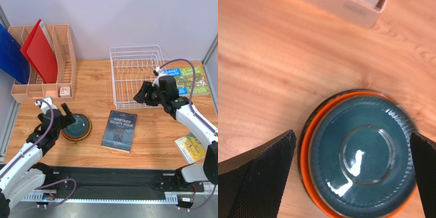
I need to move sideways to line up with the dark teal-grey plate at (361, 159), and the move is one centimetre right.
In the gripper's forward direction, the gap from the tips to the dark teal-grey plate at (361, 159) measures two centimetres.
